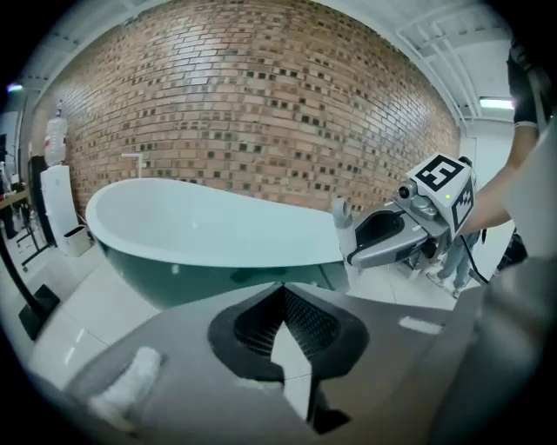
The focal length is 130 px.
How far is the point at column 343, row 116 from where the picture was taken? Tell me briefly. Answer: Around 0.712m.
closer one? the point at column 298, row 189 / the point at column 359, row 206
Tell me briefly. Answer: The point at column 298, row 189 is closer.
how far away is the point at column 263, row 133 from the camera in this shot
Tell me briefly. Answer: It's 0.698m away.
How far do you reckon the point at column 263, row 133 is from the point at column 359, row 206? Tell me briefly. Answer: They're about 0.928m apart.
